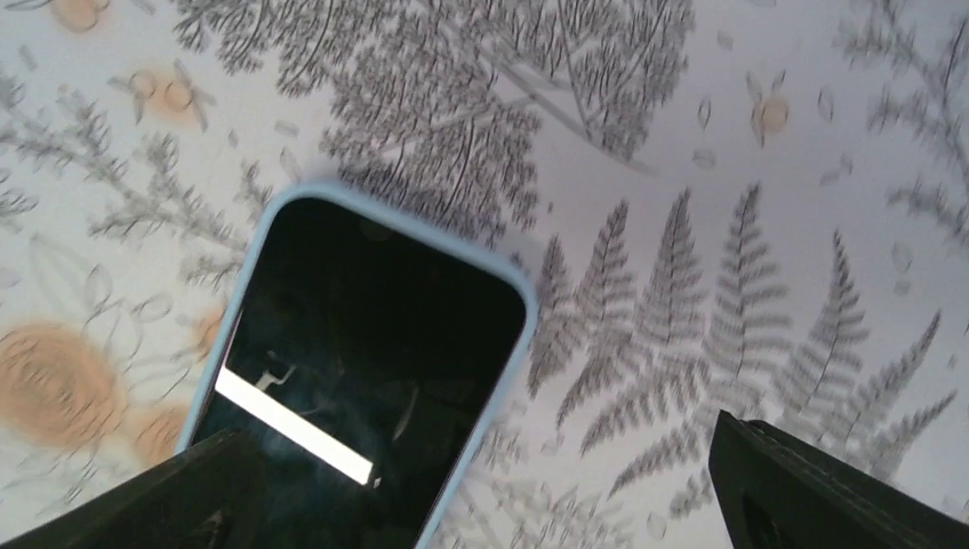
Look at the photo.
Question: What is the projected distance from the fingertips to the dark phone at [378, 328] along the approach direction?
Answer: About 0.041 m

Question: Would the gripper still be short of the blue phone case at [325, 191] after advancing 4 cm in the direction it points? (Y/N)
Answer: Y

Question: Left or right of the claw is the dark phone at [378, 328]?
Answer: Left

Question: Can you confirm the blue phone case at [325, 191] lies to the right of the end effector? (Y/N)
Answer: N

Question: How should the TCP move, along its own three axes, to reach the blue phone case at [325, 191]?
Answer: Left by 0.045 m, up by 0.038 m, forward by 0.050 m

